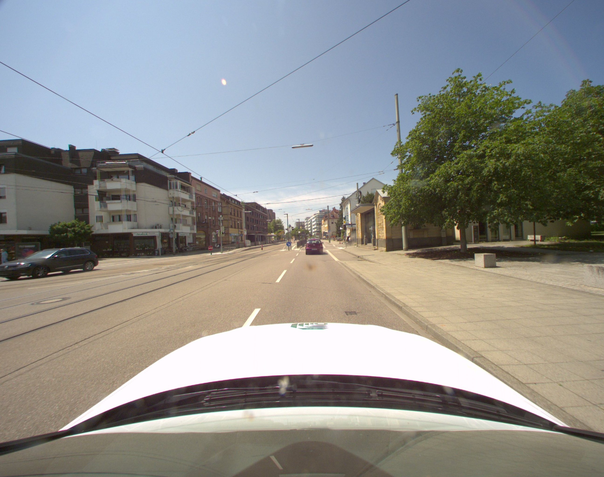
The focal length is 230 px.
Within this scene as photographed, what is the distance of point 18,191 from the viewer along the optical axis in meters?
25.6

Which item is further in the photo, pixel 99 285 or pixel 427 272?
pixel 99 285

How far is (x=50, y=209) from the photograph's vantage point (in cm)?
2857

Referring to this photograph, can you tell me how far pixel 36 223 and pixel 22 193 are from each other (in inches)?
138

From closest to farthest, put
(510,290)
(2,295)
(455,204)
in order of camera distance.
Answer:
(510,290), (2,295), (455,204)

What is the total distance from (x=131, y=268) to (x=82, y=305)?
1073 cm

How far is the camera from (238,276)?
945 cm

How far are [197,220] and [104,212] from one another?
15779 millimetres

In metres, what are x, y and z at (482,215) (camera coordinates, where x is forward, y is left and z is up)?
(10.75, -8.38, 1.00)

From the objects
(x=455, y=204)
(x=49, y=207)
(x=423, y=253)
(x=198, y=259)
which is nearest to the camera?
(x=455, y=204)

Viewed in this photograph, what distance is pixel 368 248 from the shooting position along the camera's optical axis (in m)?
23.0

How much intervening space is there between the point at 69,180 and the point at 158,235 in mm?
13165

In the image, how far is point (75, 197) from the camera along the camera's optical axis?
3132 centimetres

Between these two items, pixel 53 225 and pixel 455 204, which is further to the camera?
pixel 53 225

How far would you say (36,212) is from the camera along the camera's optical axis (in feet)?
89.1

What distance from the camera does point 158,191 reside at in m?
34.1

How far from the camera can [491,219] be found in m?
9.82

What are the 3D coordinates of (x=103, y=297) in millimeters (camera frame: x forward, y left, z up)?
(6718, 6036, -1759)

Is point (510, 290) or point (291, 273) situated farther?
point (291, 273)

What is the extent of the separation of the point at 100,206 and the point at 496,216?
4061 centimetres

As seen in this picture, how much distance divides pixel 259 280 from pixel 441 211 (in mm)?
11627

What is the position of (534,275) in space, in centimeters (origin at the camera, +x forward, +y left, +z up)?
(643, -650, -109)

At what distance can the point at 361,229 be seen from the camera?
91.0 ft
